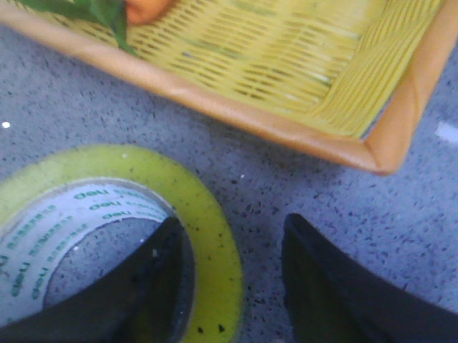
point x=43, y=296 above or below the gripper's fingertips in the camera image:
below
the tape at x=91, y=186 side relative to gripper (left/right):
left
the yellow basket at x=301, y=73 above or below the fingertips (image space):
above
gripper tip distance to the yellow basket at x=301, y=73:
0.130 m
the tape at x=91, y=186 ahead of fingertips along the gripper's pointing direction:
0.032 m
